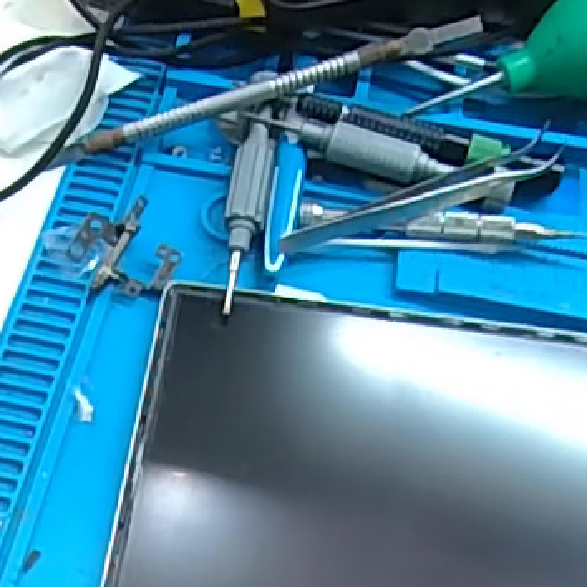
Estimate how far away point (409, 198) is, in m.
0.341
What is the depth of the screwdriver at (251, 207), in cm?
34.9
